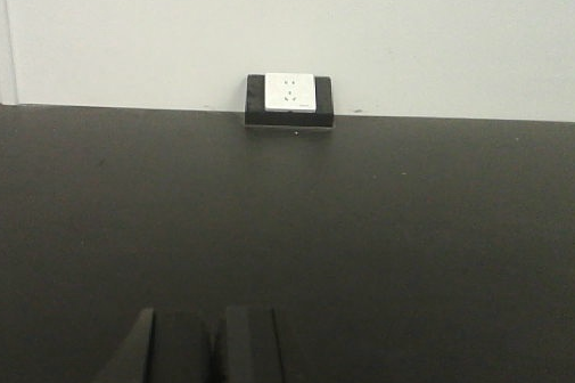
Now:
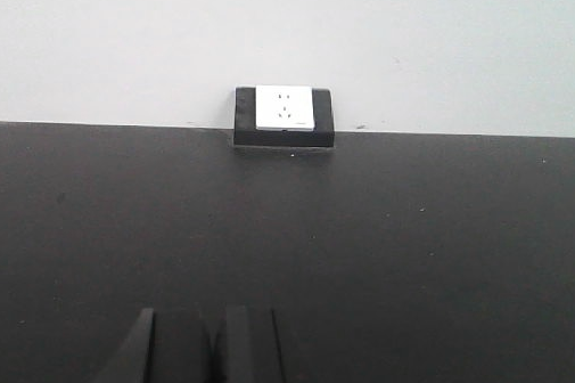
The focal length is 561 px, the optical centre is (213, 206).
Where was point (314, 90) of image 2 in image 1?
[316, 77]
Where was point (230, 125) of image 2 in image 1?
[242, 109]
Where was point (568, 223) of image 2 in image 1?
[525, 186]
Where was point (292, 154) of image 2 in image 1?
[296, 132]
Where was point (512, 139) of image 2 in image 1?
[492, 122]
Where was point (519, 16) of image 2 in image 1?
[497, 13]
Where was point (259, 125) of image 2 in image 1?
[267, 107]
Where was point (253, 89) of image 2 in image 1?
[262, 76]
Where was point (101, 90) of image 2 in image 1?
[129, 77]
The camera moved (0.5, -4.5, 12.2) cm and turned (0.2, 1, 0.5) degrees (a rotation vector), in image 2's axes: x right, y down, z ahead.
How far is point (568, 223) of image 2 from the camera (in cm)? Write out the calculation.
Same point in image 1: (525, 186)
Lens distortion: small
Corrected for the turn = (525, 186) rotated by (-0.2, -1, -0.5) degrees = (512, 185)
Disparity in x = 512 - 568 = -56 px
Pixels from centre = 512 - 213 = 299 px
Depth = (focal length × move right - pixels from centre × move ahead) / disparity = (561 × 0.5 - 299 × 12.2) / (-56) = (280.5 - 3647.8) / (-56) = -3367.3 / (-56) = 60.1 cm
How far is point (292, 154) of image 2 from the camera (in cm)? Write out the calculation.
Same point in image 1: (296, 132)
Lens distortion: small
Corrected for the turn = (296, 132) rotated by (-0.2, -1, -0.5) degrees = (285, 133)
Disparity in y = 133 - 154 = -21 px
Pixels from centre = 133 - 206 = -73 px
Depth = (focal length × move down - pixels from centre × move ahead) / disparity = (561 × (-4.5) - (-73) × 12.2) / (-21) = (-2524.5 - (-890.6)) / (-21) = -1633.9 / (-21) = 77.8 cm
